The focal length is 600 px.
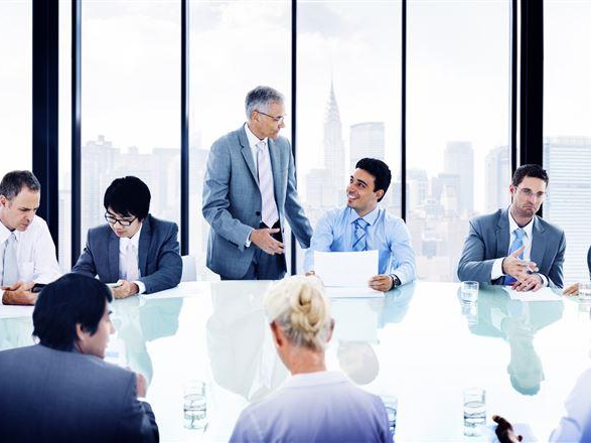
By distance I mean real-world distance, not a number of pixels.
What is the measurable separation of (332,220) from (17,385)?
2572 millimetres

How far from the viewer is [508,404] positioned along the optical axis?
5.20 ft

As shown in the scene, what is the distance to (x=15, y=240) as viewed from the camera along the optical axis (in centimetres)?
334

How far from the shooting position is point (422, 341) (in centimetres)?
211

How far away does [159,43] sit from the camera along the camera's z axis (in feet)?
18.6

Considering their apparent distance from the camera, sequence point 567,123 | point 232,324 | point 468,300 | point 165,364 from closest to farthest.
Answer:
point 165,364
point 232,324
point 468,300
point 567,123

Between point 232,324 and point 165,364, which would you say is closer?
point 165,364

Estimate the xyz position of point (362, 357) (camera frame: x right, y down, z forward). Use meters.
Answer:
(0.21, 0.43, 1.90)

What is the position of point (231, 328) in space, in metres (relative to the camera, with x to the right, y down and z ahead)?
(-0.25, 0.42, 2.33)

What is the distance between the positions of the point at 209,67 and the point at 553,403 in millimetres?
4723

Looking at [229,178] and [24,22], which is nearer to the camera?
[229,178]

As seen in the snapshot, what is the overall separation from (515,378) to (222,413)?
851 millimetres

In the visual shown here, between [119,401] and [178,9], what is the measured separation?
4.83 meters

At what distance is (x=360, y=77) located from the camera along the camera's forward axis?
5.49m

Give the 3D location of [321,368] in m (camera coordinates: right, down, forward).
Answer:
(0.06, 0.33, 1.32)

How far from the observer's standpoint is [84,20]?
554 centimetres

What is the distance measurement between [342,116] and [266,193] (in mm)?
1780

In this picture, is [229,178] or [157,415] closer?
[157,415]

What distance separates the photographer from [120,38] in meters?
5.90

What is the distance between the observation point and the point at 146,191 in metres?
3.24

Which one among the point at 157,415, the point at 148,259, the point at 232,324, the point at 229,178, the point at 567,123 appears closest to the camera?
the point at 157,415

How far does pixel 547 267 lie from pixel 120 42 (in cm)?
448

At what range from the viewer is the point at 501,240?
3.50 metres
